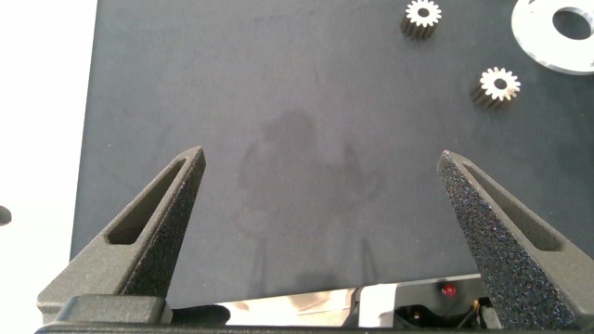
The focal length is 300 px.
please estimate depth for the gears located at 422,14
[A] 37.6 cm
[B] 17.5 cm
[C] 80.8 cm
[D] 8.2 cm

A

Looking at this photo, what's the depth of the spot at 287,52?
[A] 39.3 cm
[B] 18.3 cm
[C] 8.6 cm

A

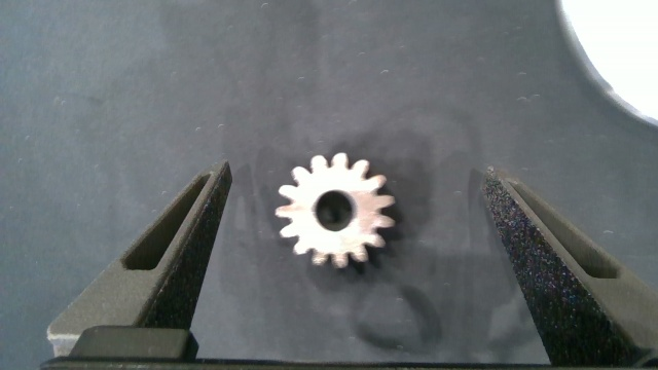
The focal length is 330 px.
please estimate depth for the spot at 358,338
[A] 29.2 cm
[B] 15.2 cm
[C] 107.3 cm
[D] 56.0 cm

B

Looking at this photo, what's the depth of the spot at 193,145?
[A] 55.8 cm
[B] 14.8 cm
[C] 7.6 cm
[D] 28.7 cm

B

